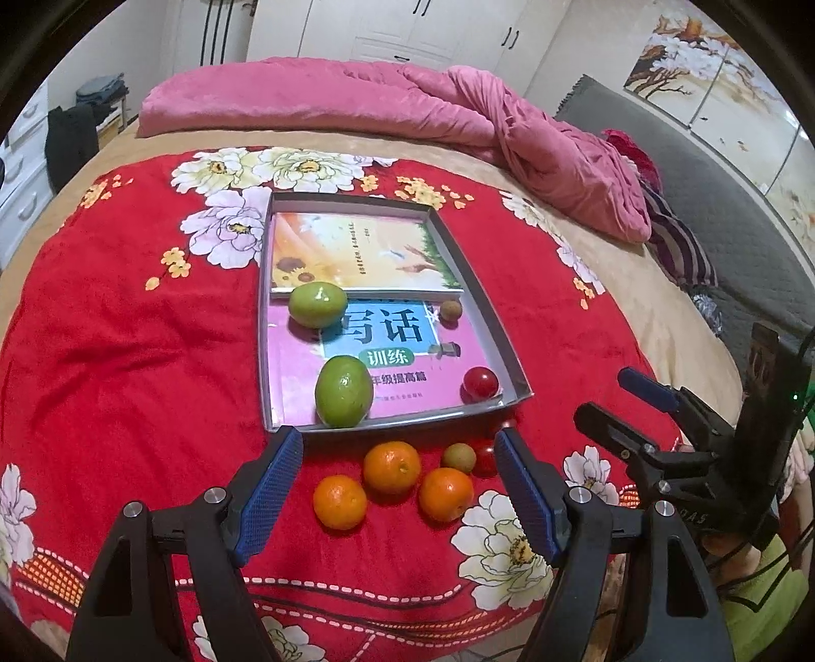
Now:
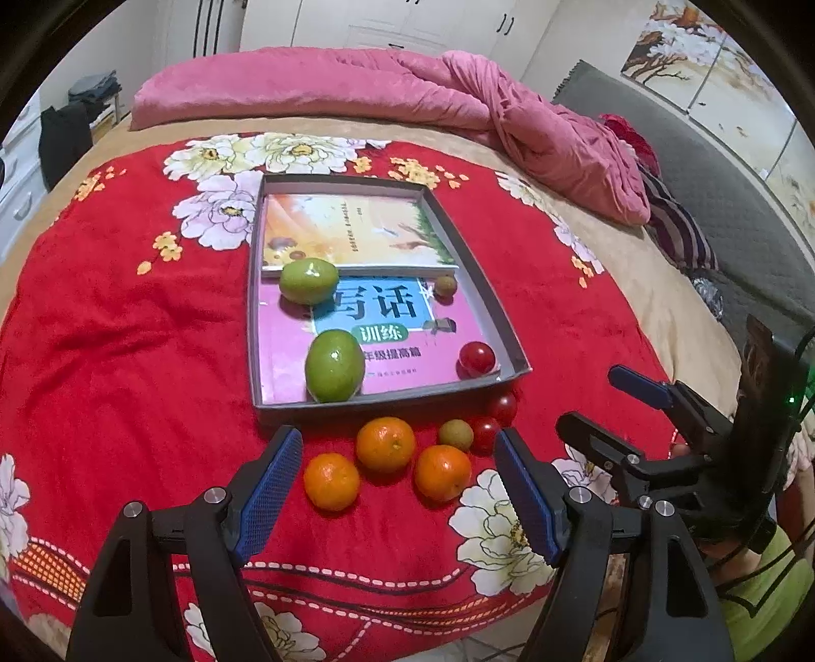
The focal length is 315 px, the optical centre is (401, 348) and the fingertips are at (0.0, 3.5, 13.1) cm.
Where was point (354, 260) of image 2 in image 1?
[361, 283]
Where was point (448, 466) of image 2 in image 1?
[452, 488]
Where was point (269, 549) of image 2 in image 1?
[278, 565]
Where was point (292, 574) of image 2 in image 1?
[300, 590]
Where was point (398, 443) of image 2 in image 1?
[404, 467]
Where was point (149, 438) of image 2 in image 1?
[159, 458]
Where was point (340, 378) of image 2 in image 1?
[349, 404]
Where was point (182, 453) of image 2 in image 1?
[192, 474]
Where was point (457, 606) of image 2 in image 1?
[457, 620]
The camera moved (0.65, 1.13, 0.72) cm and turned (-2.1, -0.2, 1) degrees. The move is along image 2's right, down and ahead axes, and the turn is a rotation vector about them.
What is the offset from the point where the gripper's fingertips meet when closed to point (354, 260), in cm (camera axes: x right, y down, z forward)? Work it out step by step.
Match in image 1: (361, 283)
Lens distortion: too large to triangulate
Depth by eye ≈ 30.1 cm
Right of the camera ≈ -4.7 cm
Down from the camera ≈ -8.7 cm
Offset = (right, down, depth) - fingertips = (-4.7, -8.7, 30.1) - (0.0, 3.5, 13.1) = (-4.7, -12.2, 17.0) cm
Between the fingers? no
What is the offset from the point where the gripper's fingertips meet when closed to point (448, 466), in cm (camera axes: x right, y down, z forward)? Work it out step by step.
Match in image 1: (452, 488)
Lens distortion: small
Corrected for the turn = (452, 488) rotated by (2.1, 0.2, -1) degrees = (455, 474)
Parallax in y = 474 - 466 = 8 px, too small to triangulate
Depth by eye ≈ 20.7 cm
Right of the camera ≈ 3.2 cm
Down from the camera ≈ 8.2 cm
Offset = (right, down, depth) - fingertips = (3.2, 8.2, 20.7) - (0.0, 3.5, 13.1) = (3.2, 4.7, 7.6) cm
Between the fingers? no
